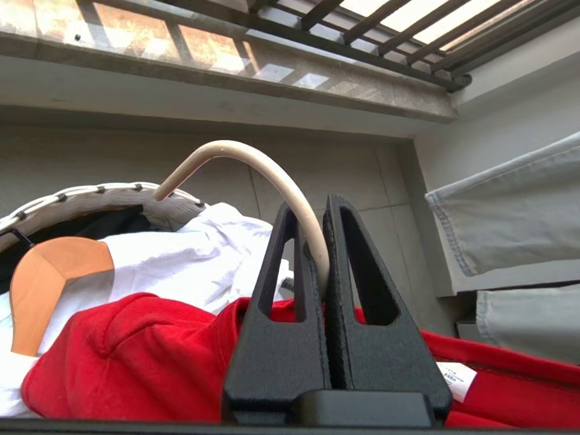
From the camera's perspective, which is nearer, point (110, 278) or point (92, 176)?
point (110, 278)

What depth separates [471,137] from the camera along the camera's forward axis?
1.333m

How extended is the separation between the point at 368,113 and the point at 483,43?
0.340m

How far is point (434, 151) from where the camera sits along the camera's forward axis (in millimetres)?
1436

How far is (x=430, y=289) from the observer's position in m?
1.490

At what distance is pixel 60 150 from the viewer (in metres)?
0.727

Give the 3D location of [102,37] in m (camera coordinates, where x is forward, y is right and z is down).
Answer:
(0.534, -0.256, -0.246)

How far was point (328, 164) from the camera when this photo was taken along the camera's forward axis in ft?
4.102

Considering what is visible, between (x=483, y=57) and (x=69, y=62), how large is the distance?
3.452 feet

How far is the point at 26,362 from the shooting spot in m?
0.347

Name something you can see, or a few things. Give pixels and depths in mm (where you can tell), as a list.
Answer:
- wood hanger (47, 284)
- white shirt (183, 266): 462 mm

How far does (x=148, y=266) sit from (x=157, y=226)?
0.100m

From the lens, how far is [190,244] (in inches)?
18.34

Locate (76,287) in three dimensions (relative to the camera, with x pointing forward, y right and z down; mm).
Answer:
(400, -220, 72)

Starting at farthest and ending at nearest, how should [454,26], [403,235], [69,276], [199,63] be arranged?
[403,235], [454,26], [199,63], [69,276]

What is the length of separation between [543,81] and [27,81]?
125.3cm

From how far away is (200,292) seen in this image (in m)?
0.460

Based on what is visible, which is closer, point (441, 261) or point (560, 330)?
point (560, 330)
